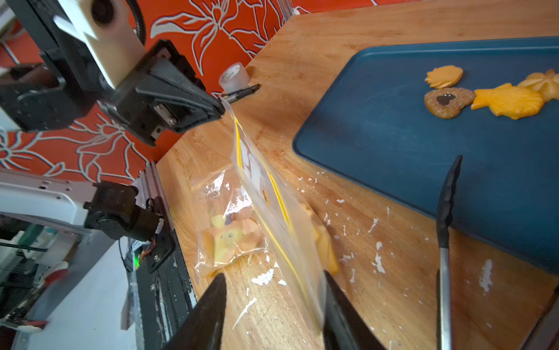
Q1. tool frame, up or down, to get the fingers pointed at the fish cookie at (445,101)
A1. up

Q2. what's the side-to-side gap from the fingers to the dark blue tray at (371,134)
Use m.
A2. right: 0.155 m

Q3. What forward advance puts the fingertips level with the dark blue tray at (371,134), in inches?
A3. 9.6 in

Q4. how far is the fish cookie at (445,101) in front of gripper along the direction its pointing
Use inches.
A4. 8.7 in

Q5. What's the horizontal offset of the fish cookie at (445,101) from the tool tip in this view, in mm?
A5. right: 235 mm

